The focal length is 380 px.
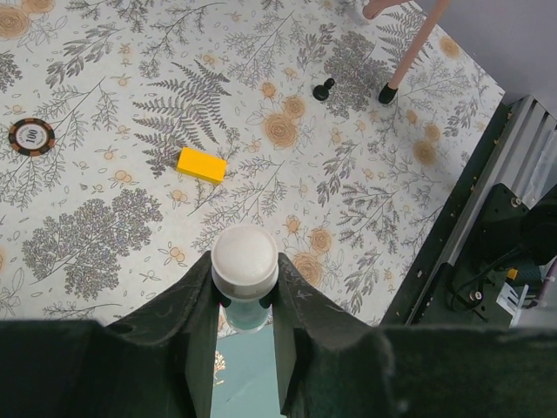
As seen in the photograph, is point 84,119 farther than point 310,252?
No

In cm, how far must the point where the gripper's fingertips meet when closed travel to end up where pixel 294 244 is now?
27.9

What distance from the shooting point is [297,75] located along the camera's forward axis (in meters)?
0.494

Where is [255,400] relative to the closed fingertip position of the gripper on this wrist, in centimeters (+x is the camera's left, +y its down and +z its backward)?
(0.9, 16.6, -21.3)

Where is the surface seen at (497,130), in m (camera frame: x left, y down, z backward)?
(-0.360, -0.130, -0.643)

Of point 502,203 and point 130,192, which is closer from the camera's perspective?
point 130,192

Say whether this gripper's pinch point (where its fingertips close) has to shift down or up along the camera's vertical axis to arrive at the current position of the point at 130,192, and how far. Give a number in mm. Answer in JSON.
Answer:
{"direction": "up", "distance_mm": 38}

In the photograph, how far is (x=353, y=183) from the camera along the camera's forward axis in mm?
482

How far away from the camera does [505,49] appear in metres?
0.653

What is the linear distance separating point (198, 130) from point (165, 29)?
0.135m

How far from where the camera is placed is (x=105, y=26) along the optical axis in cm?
40.8

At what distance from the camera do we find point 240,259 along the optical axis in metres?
0.096

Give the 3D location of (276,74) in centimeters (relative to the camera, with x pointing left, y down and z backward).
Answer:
(0.4, -17.2, -48.1)

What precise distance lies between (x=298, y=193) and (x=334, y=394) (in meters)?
0.396

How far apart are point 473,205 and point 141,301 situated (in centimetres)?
46.6

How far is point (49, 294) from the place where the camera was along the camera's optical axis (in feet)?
1.041

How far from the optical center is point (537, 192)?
0.611 meters

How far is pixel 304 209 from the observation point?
443 millimetres

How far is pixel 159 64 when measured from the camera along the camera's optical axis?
0.421 m

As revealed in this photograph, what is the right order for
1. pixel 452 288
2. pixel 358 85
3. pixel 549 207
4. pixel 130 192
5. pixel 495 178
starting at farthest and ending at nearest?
1. pixel 495 178
2. pixel 358 85
3. pixel 452 288
4. pixel 549 207
5. pixel 130 192

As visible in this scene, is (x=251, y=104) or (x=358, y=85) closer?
(x=251, y=104)

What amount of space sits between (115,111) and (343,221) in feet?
0.944

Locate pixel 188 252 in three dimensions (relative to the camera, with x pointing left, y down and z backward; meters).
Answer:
(0.092, 0.044, -0.376)

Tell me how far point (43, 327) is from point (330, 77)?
52.6cm

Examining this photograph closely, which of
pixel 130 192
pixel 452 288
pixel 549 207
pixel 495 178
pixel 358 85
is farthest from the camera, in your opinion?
pixel 495 178

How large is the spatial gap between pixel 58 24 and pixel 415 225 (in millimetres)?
485

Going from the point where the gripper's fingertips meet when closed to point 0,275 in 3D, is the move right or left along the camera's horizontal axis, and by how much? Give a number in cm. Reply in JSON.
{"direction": "left", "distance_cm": 22.9}
